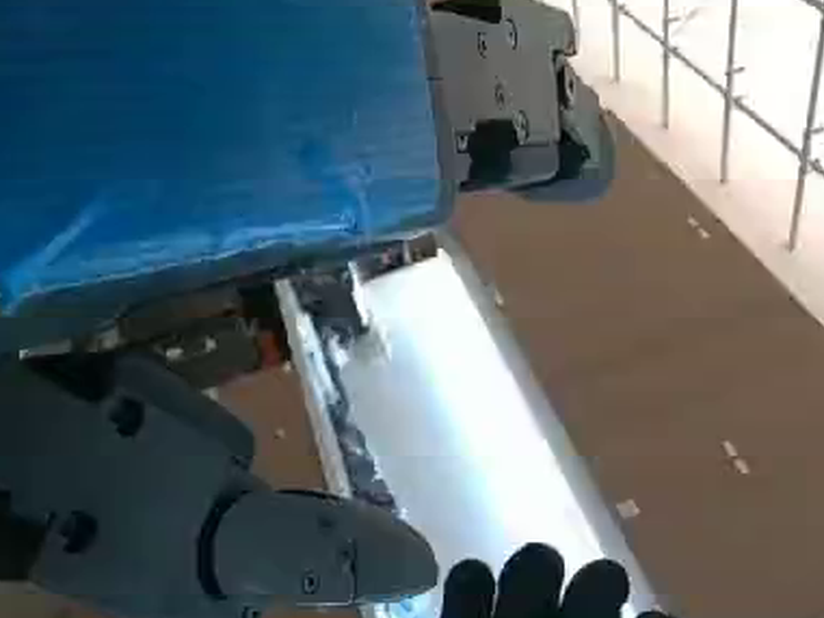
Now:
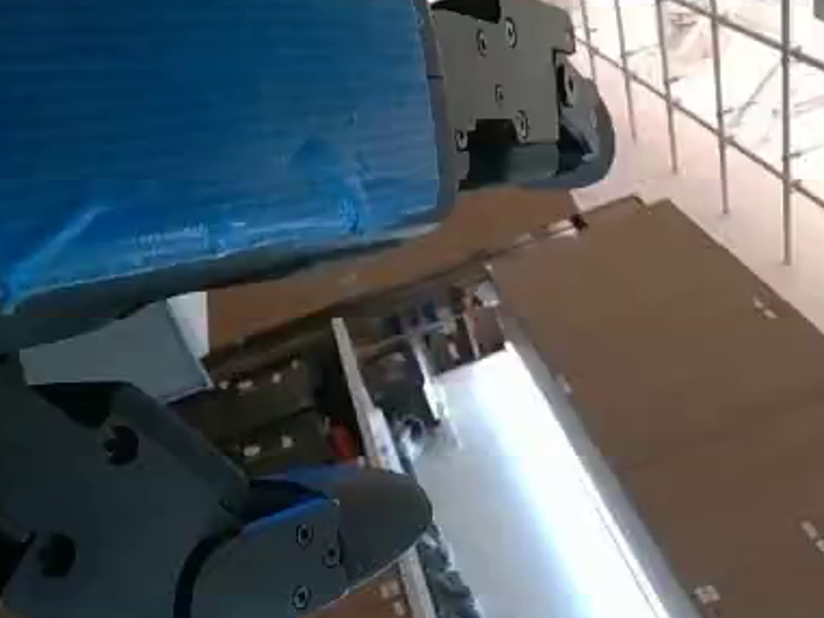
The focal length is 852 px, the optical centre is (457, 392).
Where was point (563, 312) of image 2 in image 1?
[498, 221]
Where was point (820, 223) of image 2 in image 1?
[758, 142]
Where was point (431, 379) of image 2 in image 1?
[361, 284]
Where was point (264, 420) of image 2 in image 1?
[186, 322]
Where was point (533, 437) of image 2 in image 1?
[463, 348]
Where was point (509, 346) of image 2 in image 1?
[441, 253]
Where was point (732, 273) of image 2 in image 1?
[668, 189]
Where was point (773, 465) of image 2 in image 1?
[698, 385]
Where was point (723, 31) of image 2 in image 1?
out of view
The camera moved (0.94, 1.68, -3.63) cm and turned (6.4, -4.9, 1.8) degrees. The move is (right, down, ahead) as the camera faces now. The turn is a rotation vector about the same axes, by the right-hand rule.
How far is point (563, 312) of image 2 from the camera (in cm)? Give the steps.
Match in image 1: (498, 221)
Lens distortion: small
Corrected for the turn = (498, 221) rotated by (-6.4, 4.9, -1.8) degrees = (566, 315)
Disparity in x = 566 - 563 = 3 px, too small to triangulate
Depth: about 330.9 cm
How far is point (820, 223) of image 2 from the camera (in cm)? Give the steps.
Match in image 1: (758, 142)
Lens distortion: small
Corrected for the turn = (758, 142) rotated by (-6.4, 4.9, -1.8) degrees = (827, 225)
Disparity in x = 827 - 820 = 7 px, too small to triangulate
Depth: about 351.8 cm
